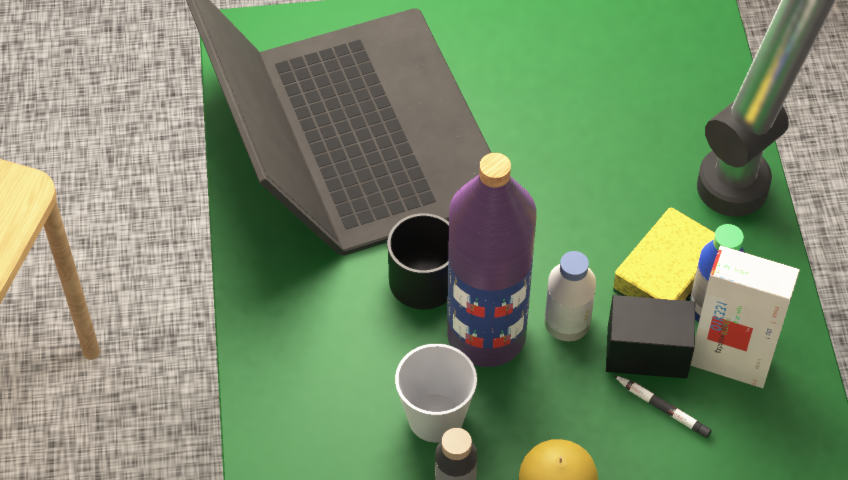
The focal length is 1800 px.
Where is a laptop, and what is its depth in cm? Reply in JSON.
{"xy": [349, 122], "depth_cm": 215.7}
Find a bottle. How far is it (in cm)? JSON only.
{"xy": [456, 456], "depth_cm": 182.1}
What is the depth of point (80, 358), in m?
2.946
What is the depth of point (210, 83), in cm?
220.7
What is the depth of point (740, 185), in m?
2.068
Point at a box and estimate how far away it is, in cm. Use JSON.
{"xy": [742, 316], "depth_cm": 186.9}
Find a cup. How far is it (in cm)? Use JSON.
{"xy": [435, 389], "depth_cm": 194.9}
